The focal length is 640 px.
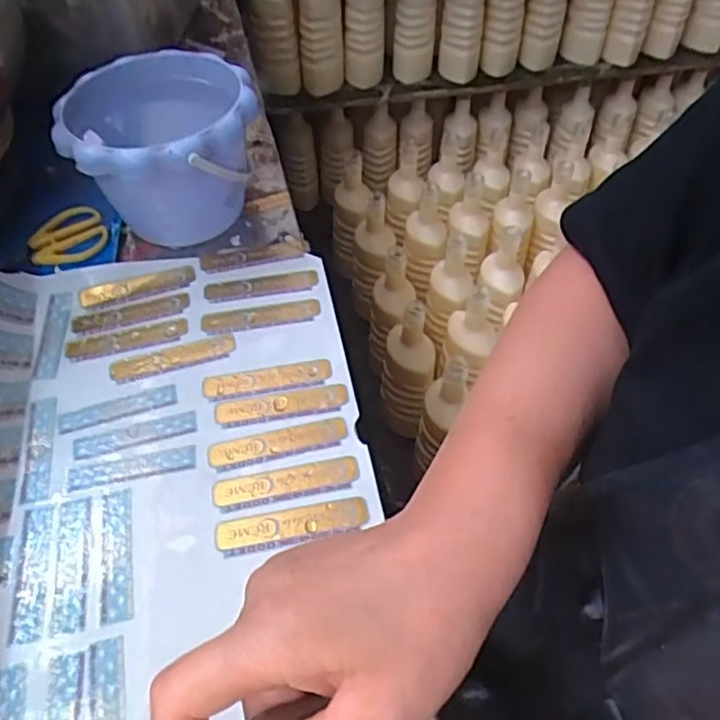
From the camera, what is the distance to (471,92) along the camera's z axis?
1.294 metres

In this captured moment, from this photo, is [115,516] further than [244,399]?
No

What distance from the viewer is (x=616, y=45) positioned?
50.66 inches

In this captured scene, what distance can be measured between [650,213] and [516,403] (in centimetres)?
11.0

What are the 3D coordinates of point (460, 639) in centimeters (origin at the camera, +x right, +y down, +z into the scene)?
(3.4, 9.5, 21.8)

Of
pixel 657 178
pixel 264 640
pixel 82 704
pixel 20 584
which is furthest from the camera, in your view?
pixel 20 584

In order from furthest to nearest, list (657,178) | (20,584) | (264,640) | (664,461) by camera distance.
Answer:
(20,584) → (657,178) → (664,461) → (264,640)

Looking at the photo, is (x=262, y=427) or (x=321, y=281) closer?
(x=262, y=427)

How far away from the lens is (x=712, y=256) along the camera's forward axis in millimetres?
228

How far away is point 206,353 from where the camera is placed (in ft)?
1.590

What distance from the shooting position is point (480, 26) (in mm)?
1224

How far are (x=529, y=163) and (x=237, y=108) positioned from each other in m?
0.843

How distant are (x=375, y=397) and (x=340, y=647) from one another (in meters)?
0.857

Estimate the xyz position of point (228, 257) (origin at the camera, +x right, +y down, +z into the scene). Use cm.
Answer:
(-11.2, -8.8, 54.6)

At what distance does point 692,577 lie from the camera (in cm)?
21.4

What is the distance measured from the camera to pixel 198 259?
53.9cm

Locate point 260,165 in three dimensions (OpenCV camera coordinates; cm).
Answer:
(-9.6, -18.8, 62.1)

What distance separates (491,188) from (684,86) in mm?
509

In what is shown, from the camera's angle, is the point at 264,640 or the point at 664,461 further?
the point at 664,461

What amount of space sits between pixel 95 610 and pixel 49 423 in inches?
5.69

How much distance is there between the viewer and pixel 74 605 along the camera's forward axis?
1.220 feet

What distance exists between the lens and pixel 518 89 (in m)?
1.327

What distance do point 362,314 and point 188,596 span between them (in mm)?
814
